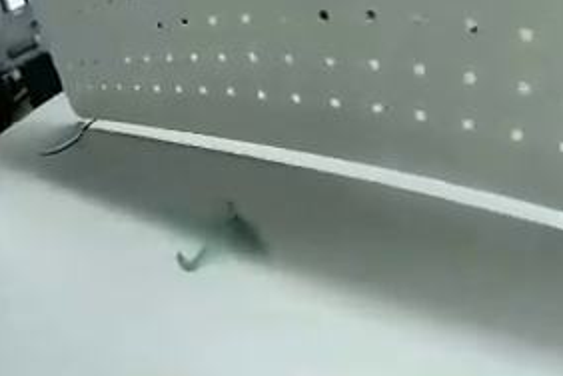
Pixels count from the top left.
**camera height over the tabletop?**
15.3 cm

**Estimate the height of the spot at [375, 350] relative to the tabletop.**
0.0 cm

